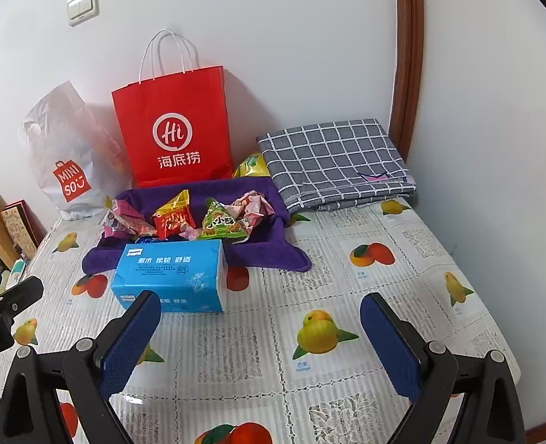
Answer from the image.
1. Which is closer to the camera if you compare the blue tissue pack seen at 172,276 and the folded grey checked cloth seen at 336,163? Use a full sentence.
Of the folded grey checked cloth seen at 336,163 and the blue tissue pack seen at 172,276, the one nearer the lens is the blue tissue pack.
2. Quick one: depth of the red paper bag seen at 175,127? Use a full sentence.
Seen from the camera, the red paper bag seen at 175,127 lies at a depth of 44.3 centimeters.
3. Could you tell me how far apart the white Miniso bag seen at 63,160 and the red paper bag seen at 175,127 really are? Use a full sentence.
The straight-line distance between the white Miniso bag seen at 63,160 and the red paper bag seen at 175,127 is 27.1 centimeters.
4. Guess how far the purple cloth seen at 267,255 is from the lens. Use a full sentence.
From where the picture was taken, the purple cloth seen at 267,255 is about 36.6 centimeters away.
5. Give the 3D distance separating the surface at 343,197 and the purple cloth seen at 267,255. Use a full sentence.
In the real scene, the surface at 343,197 and the purple cloth seen at 267,255 are separated by 20.4 centimeters, point to point.
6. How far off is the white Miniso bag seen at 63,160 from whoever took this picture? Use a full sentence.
The distance between the camera and the white Miniso bag seen at 63,160 comes out to 38.0 centimeters.
